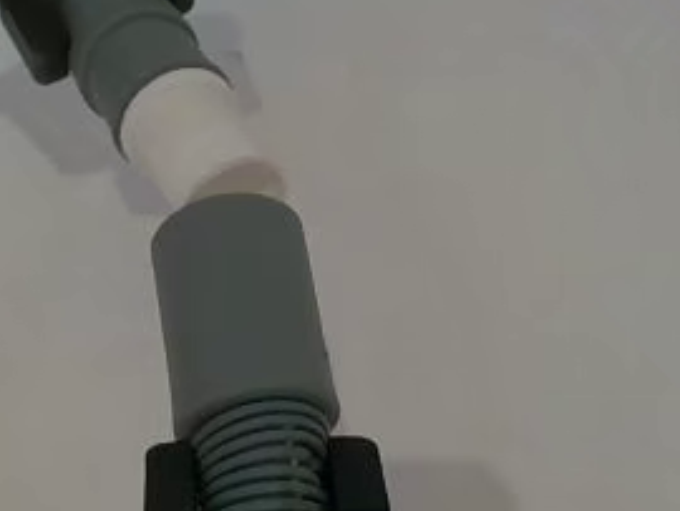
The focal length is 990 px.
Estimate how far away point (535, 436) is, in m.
0.286
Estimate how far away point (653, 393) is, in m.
0.296
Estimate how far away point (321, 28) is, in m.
0.406
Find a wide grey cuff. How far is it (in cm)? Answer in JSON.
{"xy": [245, 308], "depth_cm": 17.2}
